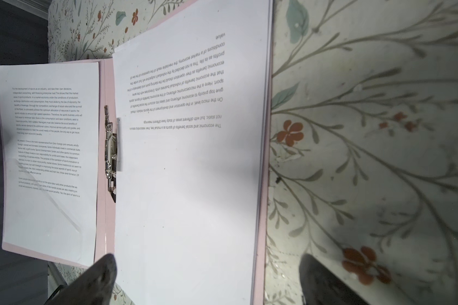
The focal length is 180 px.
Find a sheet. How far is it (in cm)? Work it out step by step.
Position in the image: (49, 100)
Opposite edges: (45, 64), (51, 256)
Apparent size = √((51 - 45)² + (256 - 64)²) = 192 px
Actual size ≈ 29.7 cm
Depth = focal length · actual size / apparent size = 180 · 29.7 / 192 = 27.8 cm
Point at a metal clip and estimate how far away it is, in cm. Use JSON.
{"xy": [111, 138], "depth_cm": 25.3}
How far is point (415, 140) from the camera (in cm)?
8.2
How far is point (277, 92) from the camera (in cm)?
12.1
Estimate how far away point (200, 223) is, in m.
0.16
